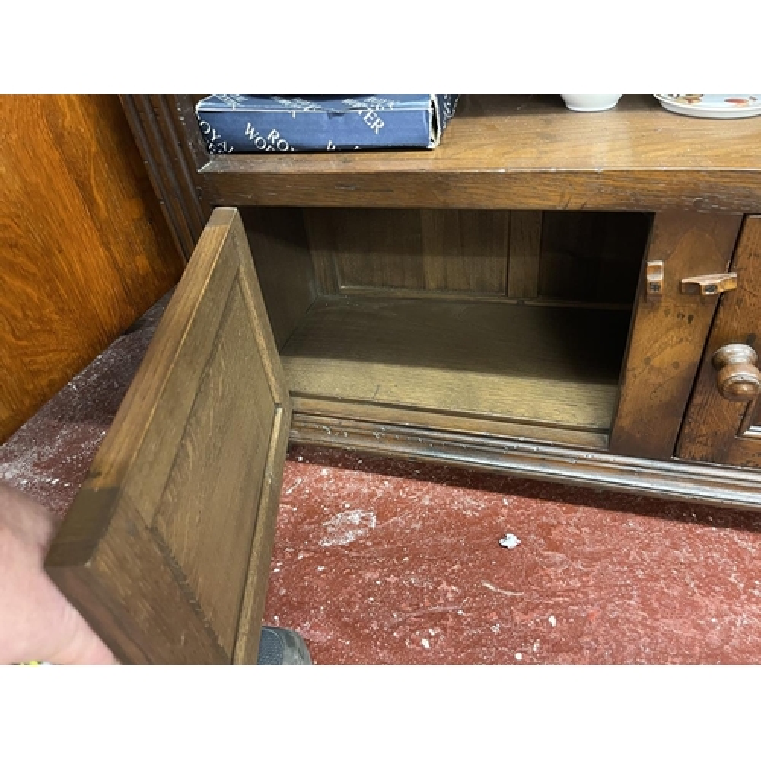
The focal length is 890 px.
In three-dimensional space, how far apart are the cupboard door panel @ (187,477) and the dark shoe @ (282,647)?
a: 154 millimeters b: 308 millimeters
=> b: 308 millimeters
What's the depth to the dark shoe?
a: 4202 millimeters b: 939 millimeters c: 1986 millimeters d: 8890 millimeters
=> b: 939 millimeters
